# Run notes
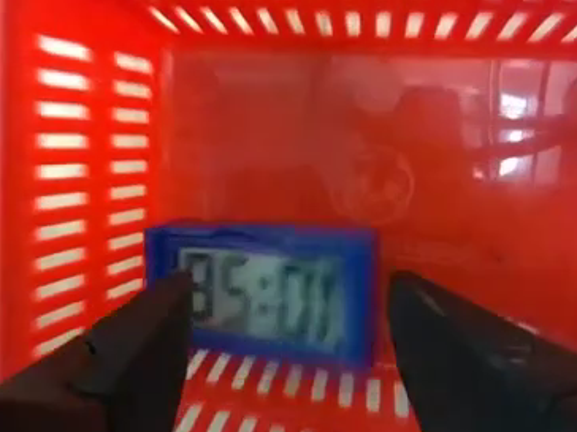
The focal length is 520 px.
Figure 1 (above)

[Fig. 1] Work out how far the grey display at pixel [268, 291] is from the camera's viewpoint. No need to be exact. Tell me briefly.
Somewhere near 5 inches.
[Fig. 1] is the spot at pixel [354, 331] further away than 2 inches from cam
yes
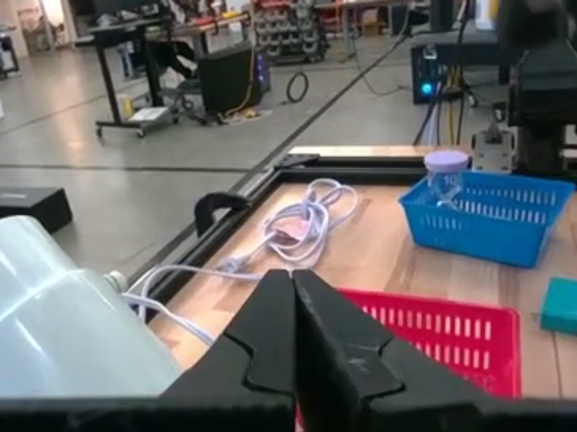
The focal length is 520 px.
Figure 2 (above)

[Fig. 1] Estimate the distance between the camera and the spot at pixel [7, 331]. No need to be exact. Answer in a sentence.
That's 4 inches.
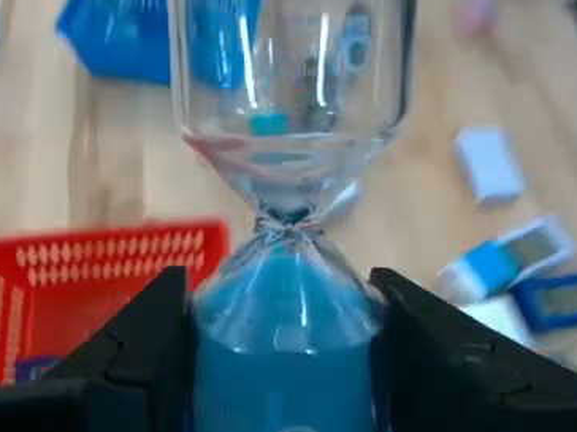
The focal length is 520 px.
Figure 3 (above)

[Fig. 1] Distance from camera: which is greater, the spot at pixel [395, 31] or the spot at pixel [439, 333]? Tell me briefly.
the spot at pixel [395, 31]
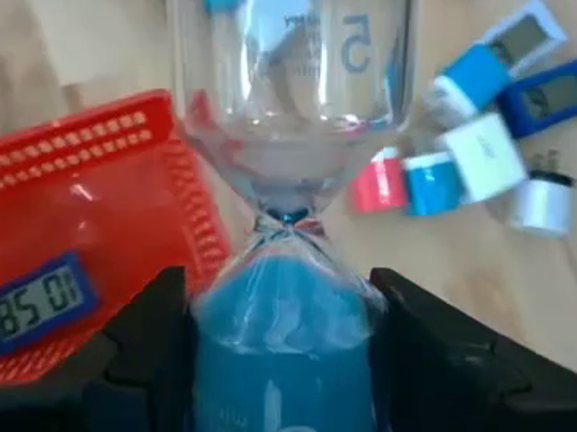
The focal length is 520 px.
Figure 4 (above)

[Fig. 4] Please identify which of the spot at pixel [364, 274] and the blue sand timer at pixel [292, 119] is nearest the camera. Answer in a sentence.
It looks like the blue sand timer at pixel [292, 119] is nearer.
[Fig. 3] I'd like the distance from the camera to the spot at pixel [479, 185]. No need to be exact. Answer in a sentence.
I'd estimate 16 inches.
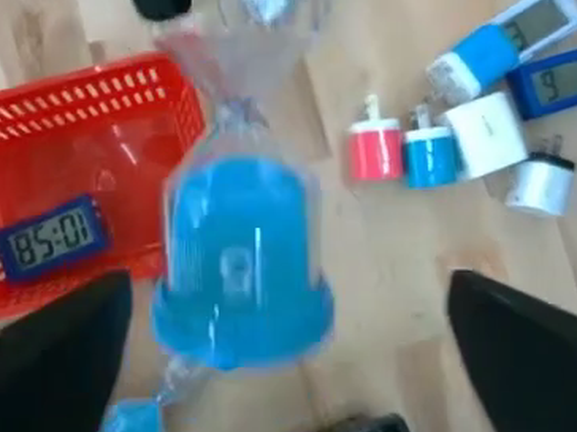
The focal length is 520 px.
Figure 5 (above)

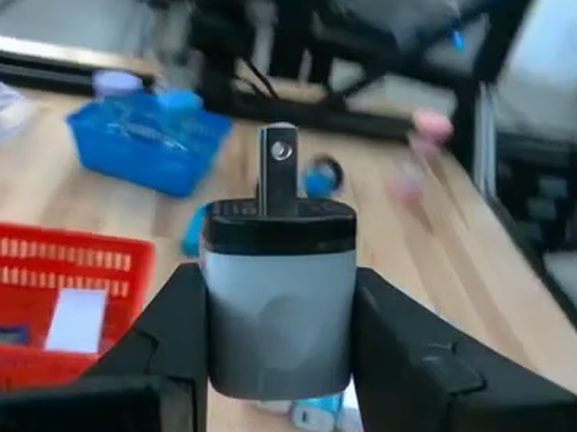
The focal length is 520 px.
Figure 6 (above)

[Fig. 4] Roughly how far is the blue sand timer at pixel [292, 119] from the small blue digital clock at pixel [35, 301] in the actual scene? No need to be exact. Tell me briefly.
Approximately 9 inches.
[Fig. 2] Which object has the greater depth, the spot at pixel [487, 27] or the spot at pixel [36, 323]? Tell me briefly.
The spot at pixel [487, 27], I'd say.
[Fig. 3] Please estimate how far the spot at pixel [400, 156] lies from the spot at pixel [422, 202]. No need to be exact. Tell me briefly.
Best guess: 2 inches.
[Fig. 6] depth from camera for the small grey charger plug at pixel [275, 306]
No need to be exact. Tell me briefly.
Depth: 3 inches.
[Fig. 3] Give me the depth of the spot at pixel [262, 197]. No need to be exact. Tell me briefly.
Estimated at 3 inches.
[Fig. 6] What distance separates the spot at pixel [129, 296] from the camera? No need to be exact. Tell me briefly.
About 16 inches from the camera.
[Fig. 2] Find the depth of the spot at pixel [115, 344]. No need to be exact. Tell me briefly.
Somewhere near 12 inches.
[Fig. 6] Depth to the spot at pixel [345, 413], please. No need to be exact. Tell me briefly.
Depth: 13 inches.
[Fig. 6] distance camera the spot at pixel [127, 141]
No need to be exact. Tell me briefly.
Estimated at 20 inches.
